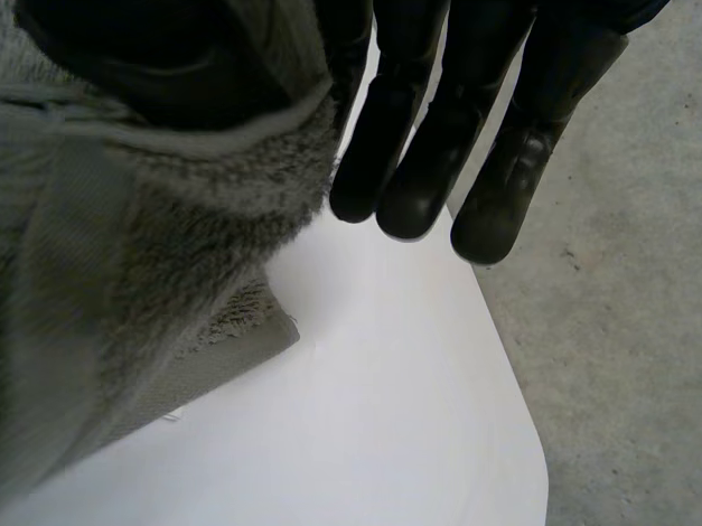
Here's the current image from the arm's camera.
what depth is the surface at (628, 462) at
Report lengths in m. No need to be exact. That's 0.50 m.
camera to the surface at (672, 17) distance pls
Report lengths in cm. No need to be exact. Its depth is about 42 cm.
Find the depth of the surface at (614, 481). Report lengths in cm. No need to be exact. It's about 51 cm away.
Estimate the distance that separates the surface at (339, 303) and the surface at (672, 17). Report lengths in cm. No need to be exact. Close to 43 cm.
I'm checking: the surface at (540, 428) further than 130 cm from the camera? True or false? False.
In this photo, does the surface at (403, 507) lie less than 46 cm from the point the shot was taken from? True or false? True.
